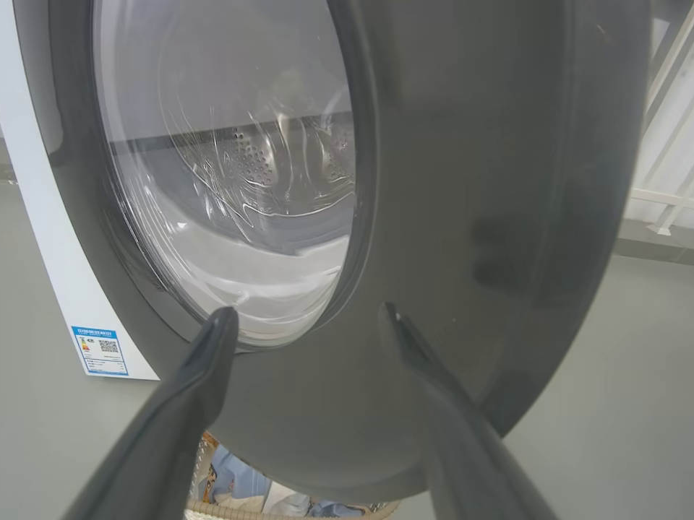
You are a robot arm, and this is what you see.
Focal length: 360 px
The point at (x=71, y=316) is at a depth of 48.4 cm.
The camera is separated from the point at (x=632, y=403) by 75.7 cm.
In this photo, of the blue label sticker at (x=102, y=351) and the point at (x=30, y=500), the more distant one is the blue label sticker at (x=102, y=351).
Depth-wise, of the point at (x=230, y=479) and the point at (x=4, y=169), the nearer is the point at (x=230, y=479).
